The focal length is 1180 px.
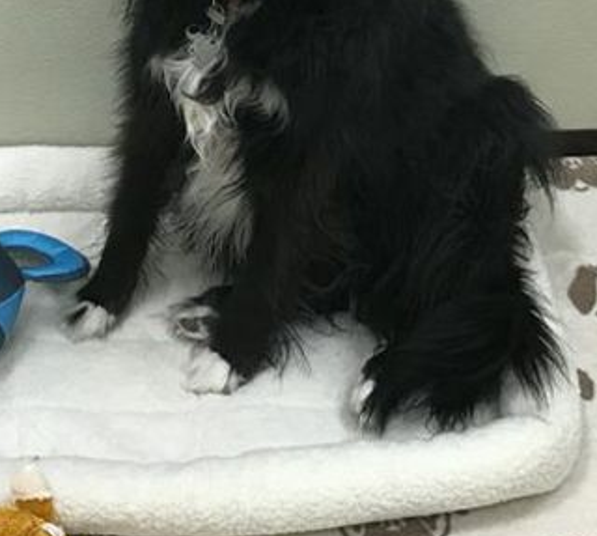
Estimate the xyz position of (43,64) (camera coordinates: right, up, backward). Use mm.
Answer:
(-373, 298, -1691)

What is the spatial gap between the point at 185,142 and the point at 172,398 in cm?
33

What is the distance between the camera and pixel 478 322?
1.48 m

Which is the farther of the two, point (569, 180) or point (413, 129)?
point (569, 180)

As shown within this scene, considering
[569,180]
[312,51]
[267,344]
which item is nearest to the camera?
[312,51]

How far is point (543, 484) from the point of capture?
143 cm

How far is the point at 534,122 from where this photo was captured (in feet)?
5.11

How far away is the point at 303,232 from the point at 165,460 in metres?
0.33

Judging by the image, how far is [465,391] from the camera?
1457mm

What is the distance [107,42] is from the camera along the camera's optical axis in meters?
1.68

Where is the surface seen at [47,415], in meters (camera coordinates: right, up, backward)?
(-0.32, -0.19, -1.48)

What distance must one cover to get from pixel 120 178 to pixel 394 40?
412 mm

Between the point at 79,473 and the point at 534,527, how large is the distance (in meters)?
0.54

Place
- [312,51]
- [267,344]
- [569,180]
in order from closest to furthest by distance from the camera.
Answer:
[312,51], [267,344], [569,180]

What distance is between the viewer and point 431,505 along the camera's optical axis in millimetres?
1379

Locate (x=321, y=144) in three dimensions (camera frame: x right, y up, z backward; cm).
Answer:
(3, 14, -135)

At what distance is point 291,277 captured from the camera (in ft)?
4.92

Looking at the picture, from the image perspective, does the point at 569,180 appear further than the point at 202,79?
Yes

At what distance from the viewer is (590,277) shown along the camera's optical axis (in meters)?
1.77

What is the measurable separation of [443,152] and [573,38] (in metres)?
0.43

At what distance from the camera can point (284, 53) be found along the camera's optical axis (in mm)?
1311

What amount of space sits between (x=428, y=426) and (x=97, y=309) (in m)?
0.46

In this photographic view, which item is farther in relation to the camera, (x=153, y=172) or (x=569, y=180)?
(x=569, y=180)
